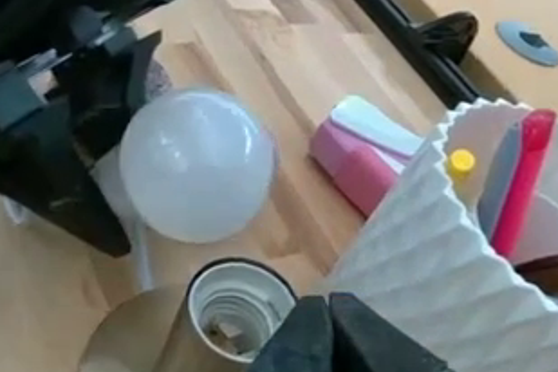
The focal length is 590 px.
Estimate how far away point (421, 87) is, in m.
0.471
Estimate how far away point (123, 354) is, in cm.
23.3
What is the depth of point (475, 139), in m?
0.238
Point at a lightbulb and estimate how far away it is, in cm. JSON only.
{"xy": [195, 152], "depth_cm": 20.2}
